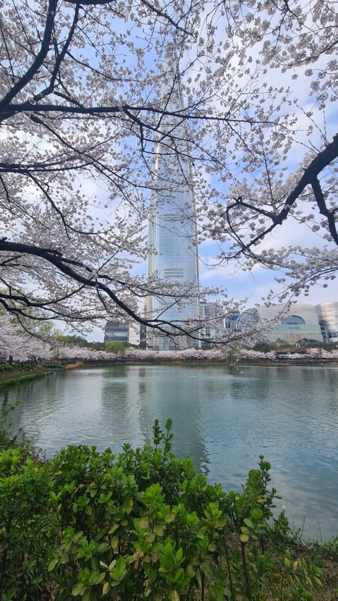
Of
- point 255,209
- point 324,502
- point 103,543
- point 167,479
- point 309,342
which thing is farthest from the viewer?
point 309,342

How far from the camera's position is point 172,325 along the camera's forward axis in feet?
17.5

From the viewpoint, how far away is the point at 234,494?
1810 mm

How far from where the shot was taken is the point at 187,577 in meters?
1.25

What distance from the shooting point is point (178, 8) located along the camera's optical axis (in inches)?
136

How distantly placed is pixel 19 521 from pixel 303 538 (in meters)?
4.52

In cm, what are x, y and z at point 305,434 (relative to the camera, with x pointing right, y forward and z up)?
(483, 1023, -473)

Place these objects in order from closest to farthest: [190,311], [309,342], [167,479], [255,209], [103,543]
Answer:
[103,543]
[167,479]
[255,209]
[190,311]
[309,342]

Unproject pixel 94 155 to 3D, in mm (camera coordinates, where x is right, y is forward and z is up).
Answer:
(-1436, 5499, 2789)

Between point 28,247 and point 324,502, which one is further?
point 324,502

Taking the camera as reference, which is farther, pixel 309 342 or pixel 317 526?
pixel 309 342

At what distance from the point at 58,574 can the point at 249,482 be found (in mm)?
1246

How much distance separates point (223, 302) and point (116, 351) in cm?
5879

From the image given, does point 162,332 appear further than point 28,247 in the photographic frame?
Yes

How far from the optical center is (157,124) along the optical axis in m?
4.33

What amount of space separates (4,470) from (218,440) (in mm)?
8463

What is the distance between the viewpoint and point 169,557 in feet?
3.77

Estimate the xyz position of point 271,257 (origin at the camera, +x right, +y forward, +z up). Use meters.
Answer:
(2.14, 6.01, 0.91)

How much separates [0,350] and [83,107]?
2276cm

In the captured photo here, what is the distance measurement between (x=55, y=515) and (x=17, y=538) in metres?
0.35

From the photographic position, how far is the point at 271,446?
348 inches

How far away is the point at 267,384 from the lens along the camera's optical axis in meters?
24.2

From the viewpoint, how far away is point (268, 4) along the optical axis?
10.8 feet
